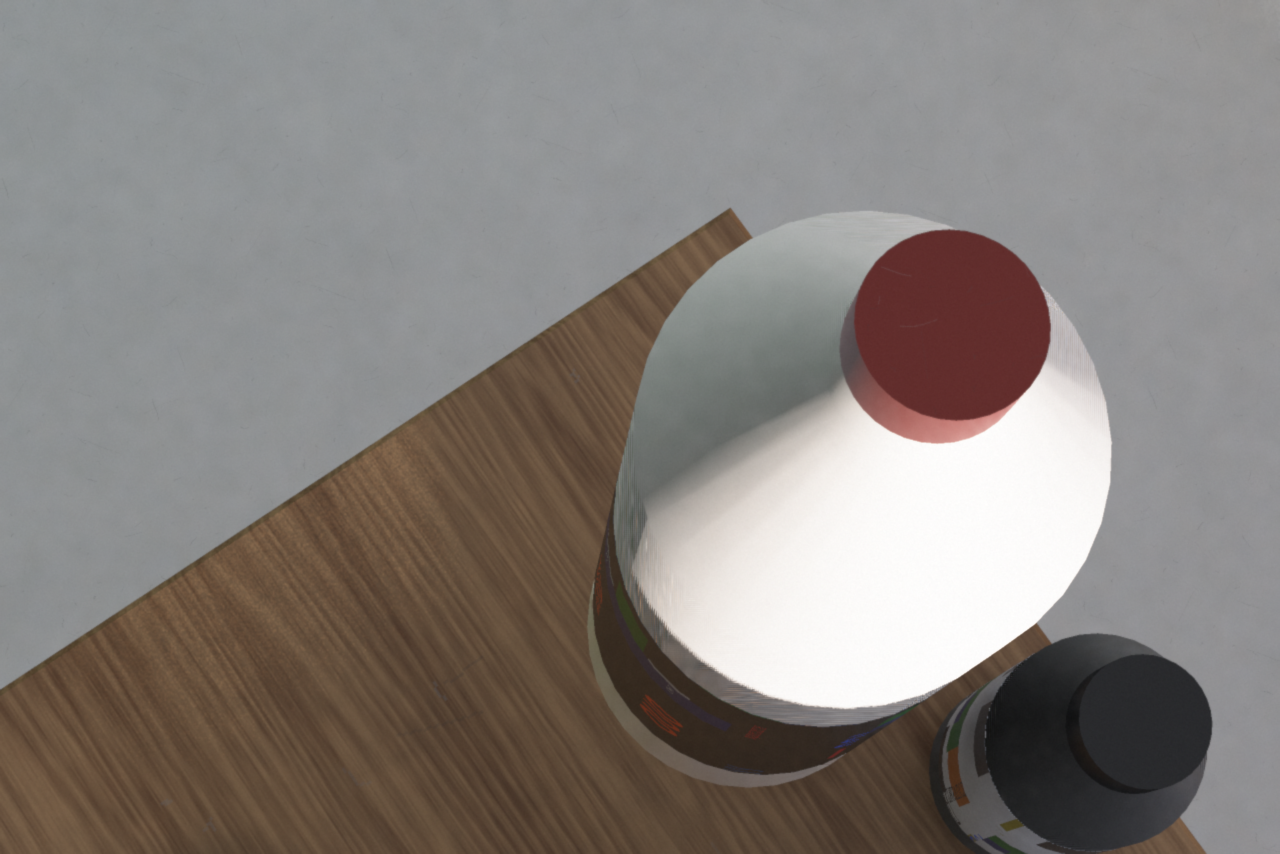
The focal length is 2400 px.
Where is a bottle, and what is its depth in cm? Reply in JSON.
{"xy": [840, 492], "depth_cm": 39.3}
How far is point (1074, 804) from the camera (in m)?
0.554
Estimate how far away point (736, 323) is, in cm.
41.7
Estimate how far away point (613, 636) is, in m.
0.569
